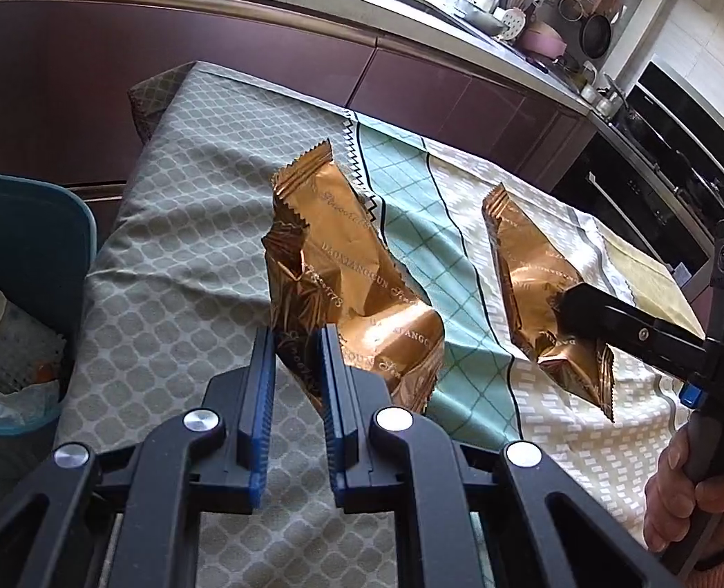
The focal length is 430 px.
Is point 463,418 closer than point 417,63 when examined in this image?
Yes

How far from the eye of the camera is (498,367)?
28.8 centimetres

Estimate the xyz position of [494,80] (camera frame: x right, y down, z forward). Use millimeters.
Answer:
(372, -543, 988)

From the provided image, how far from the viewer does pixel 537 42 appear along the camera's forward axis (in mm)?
1643

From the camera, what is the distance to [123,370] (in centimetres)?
15.4

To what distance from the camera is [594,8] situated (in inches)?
64.60

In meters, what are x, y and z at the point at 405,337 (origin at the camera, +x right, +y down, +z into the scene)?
(0.016, 0.016, 0.154)

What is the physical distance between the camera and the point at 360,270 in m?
0.150

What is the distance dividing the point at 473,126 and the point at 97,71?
0.976 m

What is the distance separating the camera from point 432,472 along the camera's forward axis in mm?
71

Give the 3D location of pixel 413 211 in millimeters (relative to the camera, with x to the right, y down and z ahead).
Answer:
(45, -69, 359)

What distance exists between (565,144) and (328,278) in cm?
190.2

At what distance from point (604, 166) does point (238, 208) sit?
186.8cm

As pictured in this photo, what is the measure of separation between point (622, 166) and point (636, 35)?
32.47 inches

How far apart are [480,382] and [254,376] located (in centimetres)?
20.9

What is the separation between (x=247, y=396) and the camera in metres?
0.091

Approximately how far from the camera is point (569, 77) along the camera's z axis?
181.3 cm

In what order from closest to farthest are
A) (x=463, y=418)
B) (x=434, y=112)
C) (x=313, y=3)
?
(x=463, y=418) → (x=313, y=3) → (x=434, y=112)

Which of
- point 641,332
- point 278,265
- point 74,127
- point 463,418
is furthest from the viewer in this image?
point 74,127

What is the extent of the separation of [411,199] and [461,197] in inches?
3.41

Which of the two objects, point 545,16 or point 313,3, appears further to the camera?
point 545,16

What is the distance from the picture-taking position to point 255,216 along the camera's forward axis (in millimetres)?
258

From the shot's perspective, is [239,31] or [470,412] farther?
[239,31]
